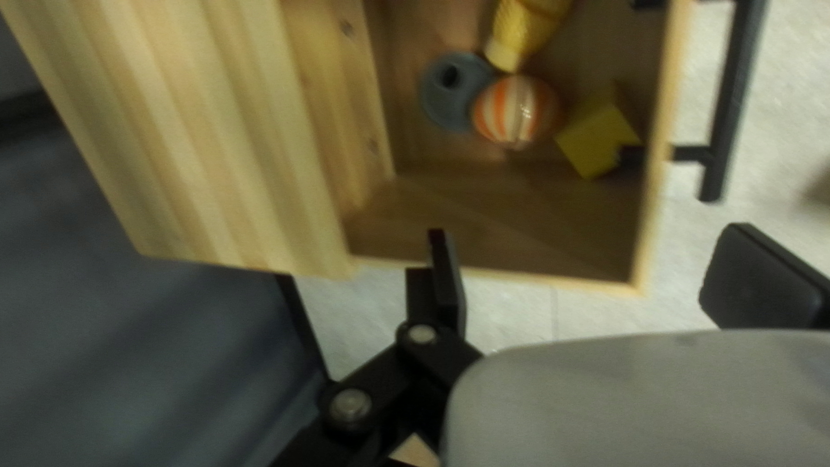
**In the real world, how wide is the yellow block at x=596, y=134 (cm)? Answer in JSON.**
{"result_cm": 4}

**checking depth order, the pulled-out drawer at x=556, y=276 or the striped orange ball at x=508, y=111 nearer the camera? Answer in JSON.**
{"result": "pulled-out drawer"}

